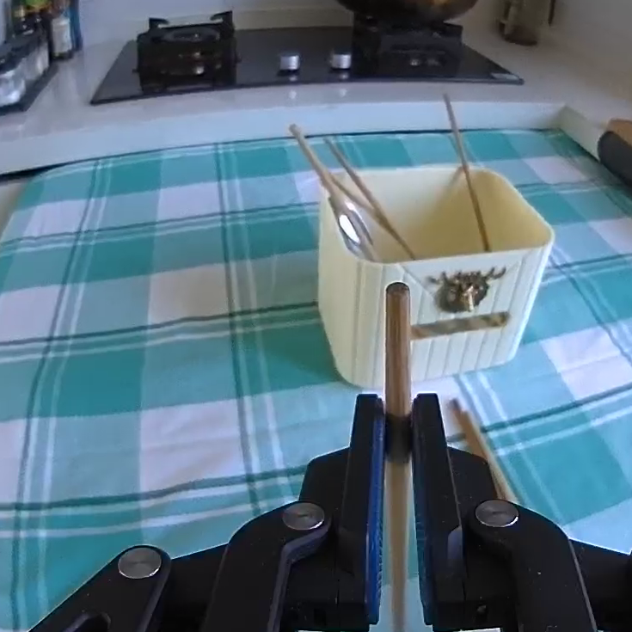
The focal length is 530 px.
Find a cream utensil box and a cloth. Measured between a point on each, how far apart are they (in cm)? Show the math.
Cream utensil box: pixel (470, 297), depth ≈ 37.8 cm
Cloth: pixel (145, 383), depth ≈ 39.3 cm
Gap across the image ≈ 26.6 cm
Depth gap = 39.3 − 37.8 = 1.5 cm
Straight-line distance = √(gap across the image² + depth gap²) = √(26.6² + 1.5²) = 26.6 cm
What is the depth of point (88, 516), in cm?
29.3
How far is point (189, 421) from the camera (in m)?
0.37
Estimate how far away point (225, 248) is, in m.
0.54
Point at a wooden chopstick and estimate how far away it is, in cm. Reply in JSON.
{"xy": [446, 95], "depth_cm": 81.8}
